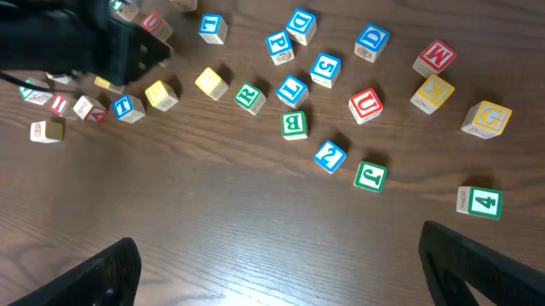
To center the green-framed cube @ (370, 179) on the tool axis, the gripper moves 11 cm right and 9 cm down.
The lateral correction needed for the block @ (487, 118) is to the right.
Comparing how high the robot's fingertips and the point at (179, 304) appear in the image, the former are higher.
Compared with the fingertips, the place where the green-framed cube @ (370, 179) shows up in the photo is higher.
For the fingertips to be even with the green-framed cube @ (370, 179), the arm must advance 21 cm.
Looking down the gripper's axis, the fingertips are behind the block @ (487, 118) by 22 cm.
